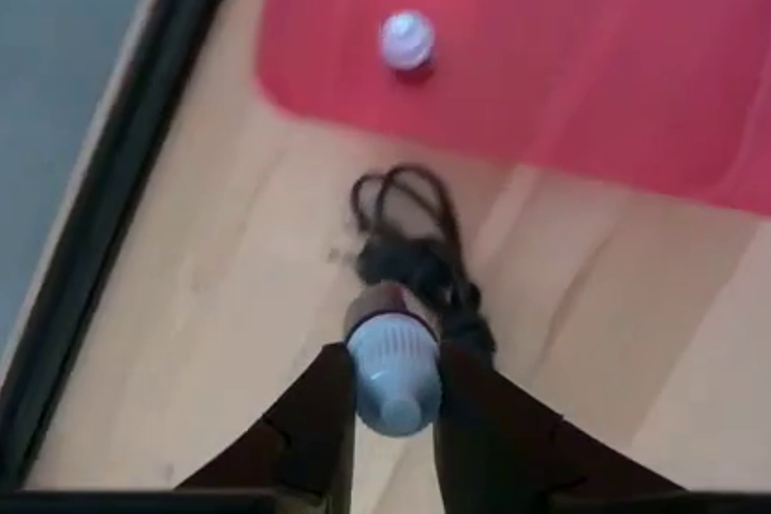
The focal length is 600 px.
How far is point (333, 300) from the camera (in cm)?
26.5
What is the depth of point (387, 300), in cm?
11.2
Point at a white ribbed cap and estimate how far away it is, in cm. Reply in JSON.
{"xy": [392, 344], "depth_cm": 9.6}
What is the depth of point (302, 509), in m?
0.05
